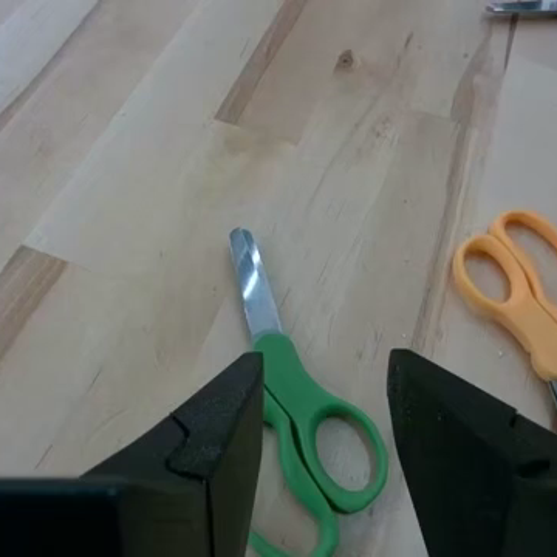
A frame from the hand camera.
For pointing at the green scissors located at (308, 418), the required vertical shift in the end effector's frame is down.
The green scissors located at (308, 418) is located 7.3 cm from the end effector's fingertips.
